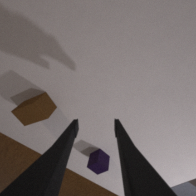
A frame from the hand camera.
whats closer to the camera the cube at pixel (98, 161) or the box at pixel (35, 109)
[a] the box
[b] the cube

a

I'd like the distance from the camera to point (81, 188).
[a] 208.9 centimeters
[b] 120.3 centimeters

a

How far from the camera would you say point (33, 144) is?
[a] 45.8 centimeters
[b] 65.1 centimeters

a

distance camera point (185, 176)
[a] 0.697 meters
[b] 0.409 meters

b

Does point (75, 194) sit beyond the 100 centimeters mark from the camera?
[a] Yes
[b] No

a

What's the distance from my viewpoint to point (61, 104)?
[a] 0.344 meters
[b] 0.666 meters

a

